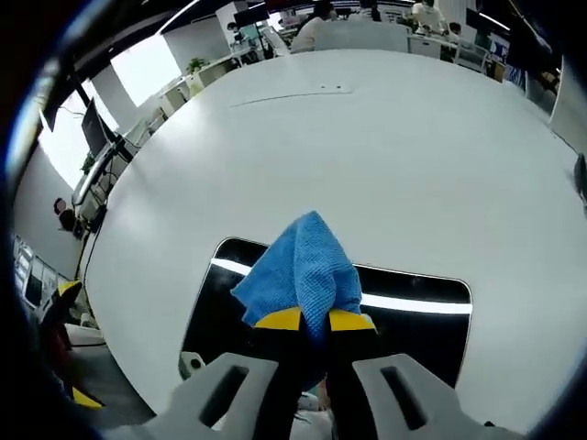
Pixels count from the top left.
What is the depth value of the spot at pixel (168, 197)? Give it in cm.
26.1
If I drew a straight line from the spot at pixel (351, 73) to the spot at pixel (222, 81), how long would it be? Give it in cm.
69.0
Using depth, how far is the spot at pixel (208, 129) from the spot at pixel (167, 167)? Give it in cm.
12.3
Relative to the camera, is the spot at pixel (222, 81) nearer than the spot at pixel (167, 167)? True or false?
False.
Say how far the spot at pixel (168, 197) is from the spot at pixel (290, 78). Give it in cm.
44.6
